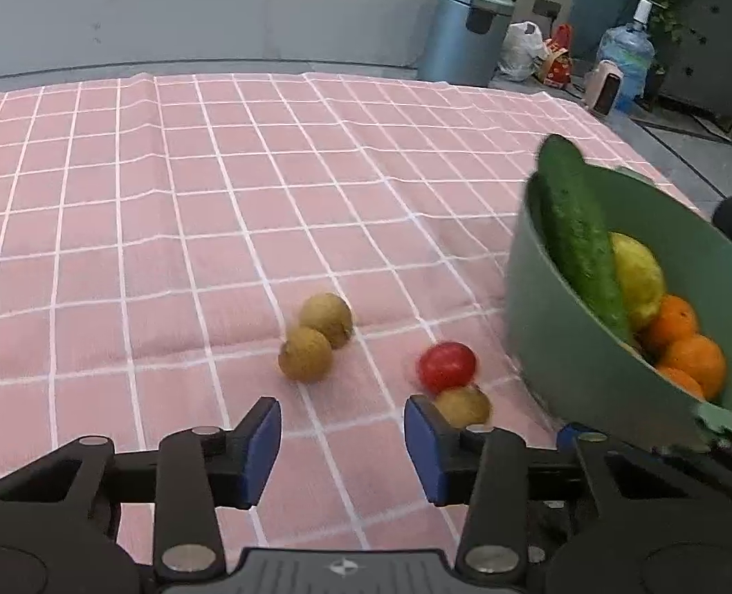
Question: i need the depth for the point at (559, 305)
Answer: Approximately 8.2 in.

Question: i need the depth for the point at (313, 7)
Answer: Approximately 58.4 in.

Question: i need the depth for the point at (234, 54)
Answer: Approximately 59.4 in.

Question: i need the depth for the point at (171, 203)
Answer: Approximately 12.0 in.

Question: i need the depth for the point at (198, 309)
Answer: Approximately 9.9 in.

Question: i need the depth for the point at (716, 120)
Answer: Approximately 109.2 in.

